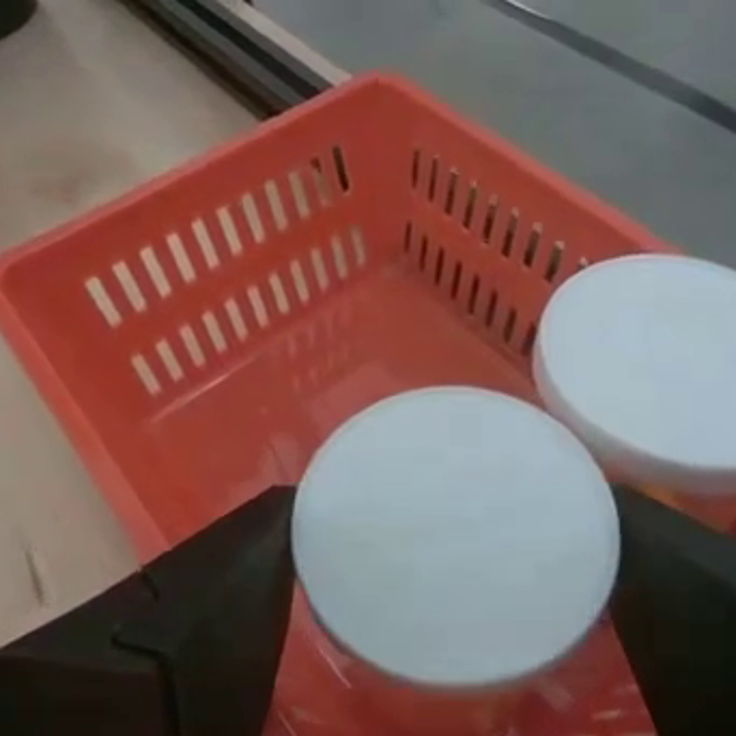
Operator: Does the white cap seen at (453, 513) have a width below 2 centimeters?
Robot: No.
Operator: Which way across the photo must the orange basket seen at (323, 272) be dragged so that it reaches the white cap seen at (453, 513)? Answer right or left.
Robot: Right.
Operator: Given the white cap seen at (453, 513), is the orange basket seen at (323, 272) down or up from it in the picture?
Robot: Up.
